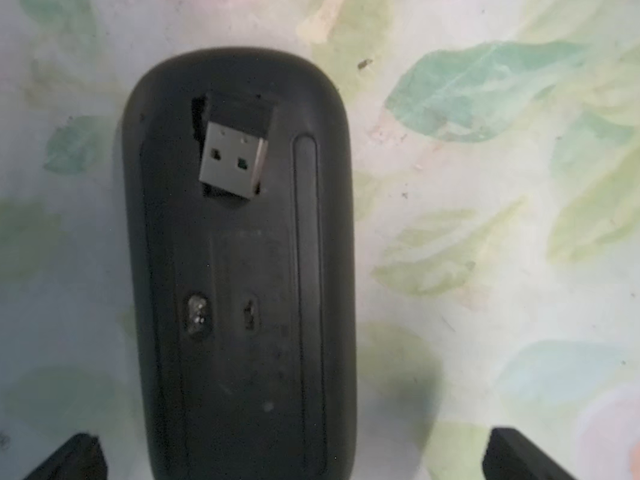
The left-right offset of the upturned black mouse at (x=242, y=321) with respect to the end effector is 1.2 centimeters left.
The camera sees the upturned black mouse at (x=242, y=321) at a depth of 9.3 centimeters.
Measured at the fingertips, my distance to the wireless mouse receiver at (x=233, y=159) is 6.2 centimeters.
